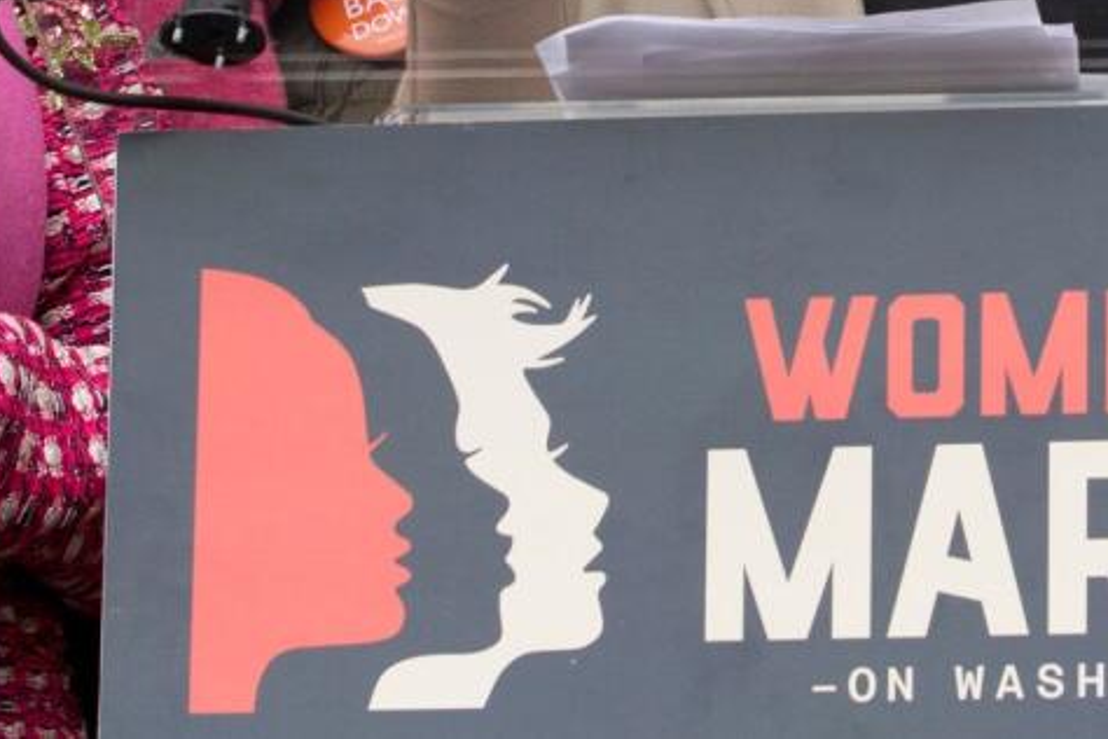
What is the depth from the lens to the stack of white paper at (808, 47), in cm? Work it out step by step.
Edge pixels: (542, 68), (1077, 44)
Actual span across the line of sight ≈ 32.2 cm
Span in pixels = √((1077 − 542)² + (68 − 44)²) = 536 px
Focal length ≈ 8080 px
Distance from the camera = focal length × actual span ÷ span in pixels = 8080 × 32.2 ÷ 536 = 485.4 cm
